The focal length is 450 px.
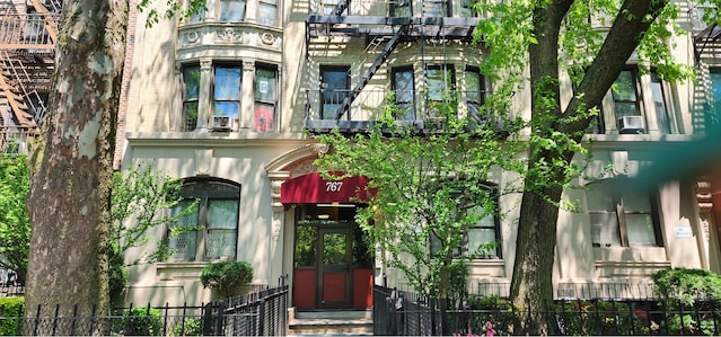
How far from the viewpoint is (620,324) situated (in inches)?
331

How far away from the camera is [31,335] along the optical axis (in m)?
5.12

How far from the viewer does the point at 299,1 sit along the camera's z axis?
14419mm

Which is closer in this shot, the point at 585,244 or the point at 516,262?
the point at 516,262

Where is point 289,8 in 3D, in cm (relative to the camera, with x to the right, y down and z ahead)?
(-225, -508, 1431)

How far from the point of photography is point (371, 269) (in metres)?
13.3

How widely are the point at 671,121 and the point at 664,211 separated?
9.52 feet

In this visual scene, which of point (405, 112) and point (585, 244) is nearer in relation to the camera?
point (405, 112)

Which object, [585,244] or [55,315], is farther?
[585,244]

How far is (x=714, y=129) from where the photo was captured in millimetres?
12466

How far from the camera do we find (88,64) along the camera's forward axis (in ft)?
20.0

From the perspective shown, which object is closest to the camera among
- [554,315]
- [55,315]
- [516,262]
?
[55,315]

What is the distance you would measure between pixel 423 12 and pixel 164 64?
26.6 feet

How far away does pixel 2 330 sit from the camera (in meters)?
8.09

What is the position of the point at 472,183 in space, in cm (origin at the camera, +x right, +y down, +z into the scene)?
(198, 26, 801)

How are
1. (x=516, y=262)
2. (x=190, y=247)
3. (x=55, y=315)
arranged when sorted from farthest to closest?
(x=190, y=247) > (x=516, y=262) > (x=55, y=315)

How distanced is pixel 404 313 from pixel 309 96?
28.8 feet

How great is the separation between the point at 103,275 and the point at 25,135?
11106mm

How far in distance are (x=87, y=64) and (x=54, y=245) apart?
7.92 ft

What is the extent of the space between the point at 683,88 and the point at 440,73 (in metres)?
7.50

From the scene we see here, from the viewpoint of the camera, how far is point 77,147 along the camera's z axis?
5.87 m

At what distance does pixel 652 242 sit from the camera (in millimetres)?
13261

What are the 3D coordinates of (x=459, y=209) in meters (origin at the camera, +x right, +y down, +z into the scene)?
(1.77, 0.72, 8.04)
